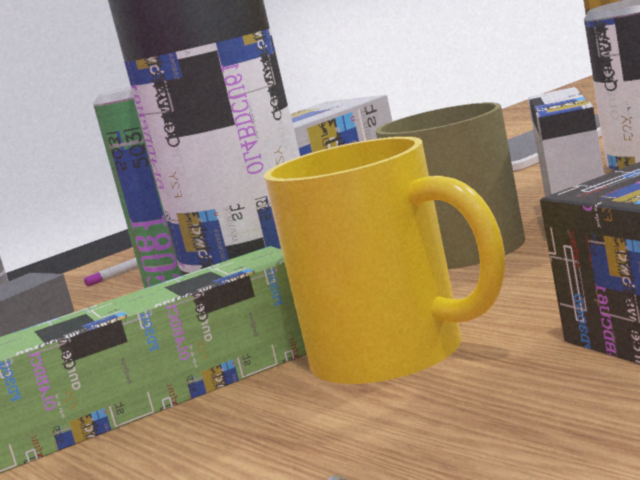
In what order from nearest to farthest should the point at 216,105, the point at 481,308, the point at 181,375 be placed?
the point at 481,308
the point at 181,375
the point at 216,105

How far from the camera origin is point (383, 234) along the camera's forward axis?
1.361 ft

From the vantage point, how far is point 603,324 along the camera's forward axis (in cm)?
39.9

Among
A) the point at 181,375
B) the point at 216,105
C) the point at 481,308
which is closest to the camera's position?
the point at 481,308

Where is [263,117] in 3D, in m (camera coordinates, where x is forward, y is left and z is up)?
(0.496, 0.028, 0.060)

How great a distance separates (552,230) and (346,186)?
85 mm

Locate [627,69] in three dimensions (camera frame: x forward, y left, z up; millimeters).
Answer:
(642, -195, 108)

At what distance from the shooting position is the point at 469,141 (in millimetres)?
543

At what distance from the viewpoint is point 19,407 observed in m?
0.424

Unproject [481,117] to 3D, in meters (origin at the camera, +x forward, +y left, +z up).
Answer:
(0.545, -0.087, 0.066)

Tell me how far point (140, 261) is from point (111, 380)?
14.9 centimetres

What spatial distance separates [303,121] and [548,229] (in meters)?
0.361

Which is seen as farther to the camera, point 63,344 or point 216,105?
point 216,105

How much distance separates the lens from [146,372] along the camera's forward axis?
1.465ft

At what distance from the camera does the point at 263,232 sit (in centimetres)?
50.2

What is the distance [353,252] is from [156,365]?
0.345 ft

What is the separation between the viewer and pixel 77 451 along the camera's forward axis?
0.429 meters

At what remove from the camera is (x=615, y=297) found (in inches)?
15.25

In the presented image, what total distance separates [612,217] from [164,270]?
279 mm

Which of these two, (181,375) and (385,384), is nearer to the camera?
(385,384)

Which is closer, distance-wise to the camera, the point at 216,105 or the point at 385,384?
the point at 385,384

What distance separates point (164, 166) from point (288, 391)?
0.136 meters

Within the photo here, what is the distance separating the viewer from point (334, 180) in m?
0.408
